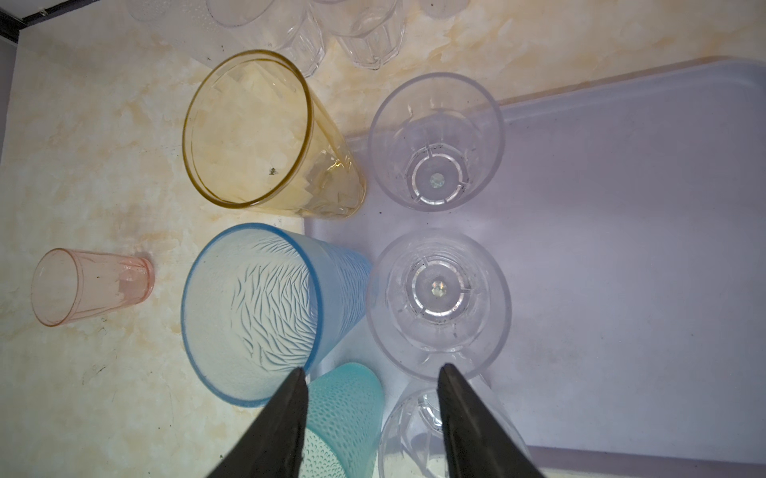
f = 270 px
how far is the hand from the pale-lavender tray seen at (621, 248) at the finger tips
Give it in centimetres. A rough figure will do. 23 centimetres
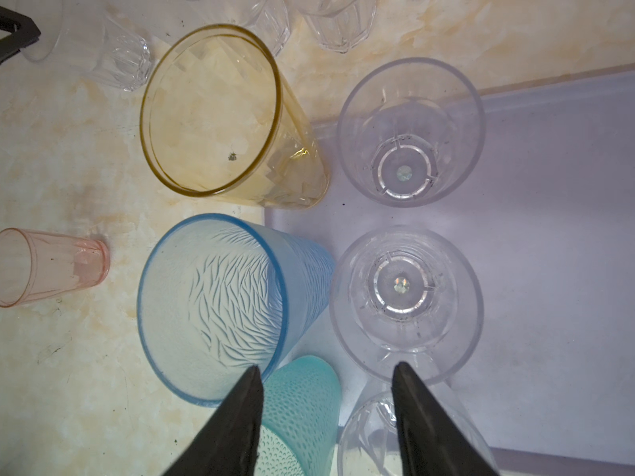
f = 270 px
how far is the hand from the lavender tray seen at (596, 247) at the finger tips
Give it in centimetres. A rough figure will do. 23 centimetres
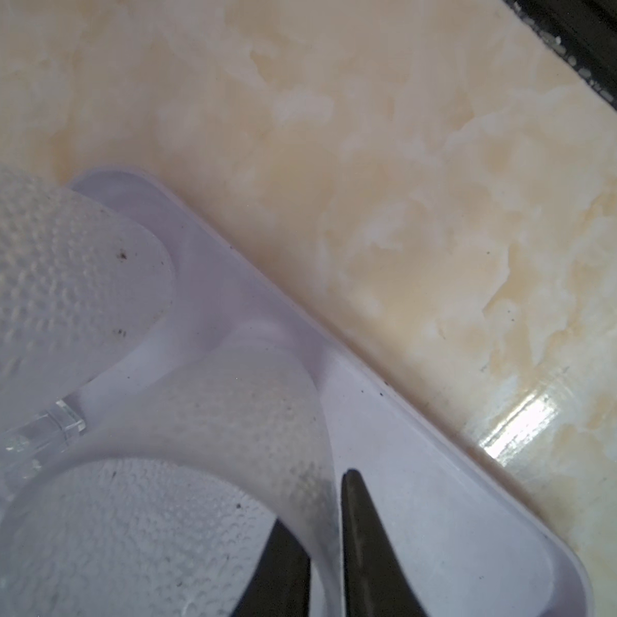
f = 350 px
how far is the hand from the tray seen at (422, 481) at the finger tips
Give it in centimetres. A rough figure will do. 7 centimetres
